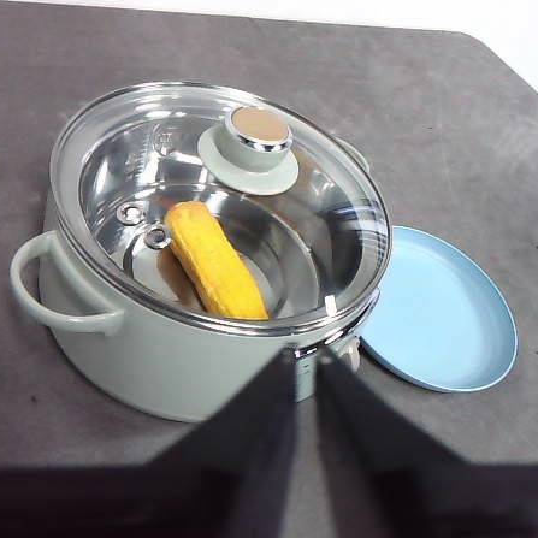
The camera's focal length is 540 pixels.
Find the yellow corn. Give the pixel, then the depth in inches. x=213, y=260, 15.8 in
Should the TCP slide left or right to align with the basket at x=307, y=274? can't see any basket
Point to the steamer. x=140, y=368
